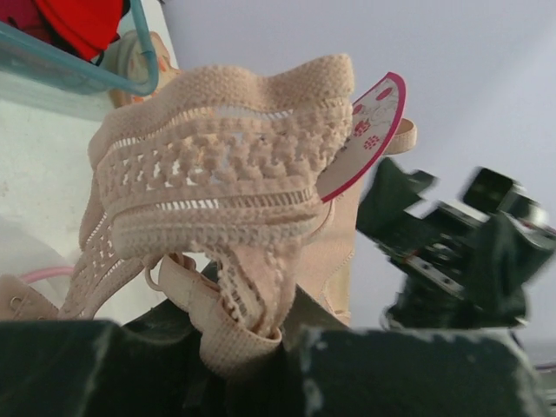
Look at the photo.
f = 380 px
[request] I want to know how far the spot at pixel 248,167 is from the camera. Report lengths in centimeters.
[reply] 6.2 cm.
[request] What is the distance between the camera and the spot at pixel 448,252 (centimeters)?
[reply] 33.4 cm.
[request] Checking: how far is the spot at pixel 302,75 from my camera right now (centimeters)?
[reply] 6.7 cm.
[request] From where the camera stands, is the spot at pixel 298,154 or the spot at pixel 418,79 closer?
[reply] The spot at pixel 298,154.
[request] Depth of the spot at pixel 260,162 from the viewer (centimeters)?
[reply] 6.3 cm.
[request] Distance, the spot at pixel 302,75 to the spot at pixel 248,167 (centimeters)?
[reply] 2.0 cm.
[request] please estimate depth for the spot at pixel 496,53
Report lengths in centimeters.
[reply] 72.2 cm.
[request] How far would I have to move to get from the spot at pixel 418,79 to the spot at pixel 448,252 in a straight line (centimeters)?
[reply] 53.4 cm.
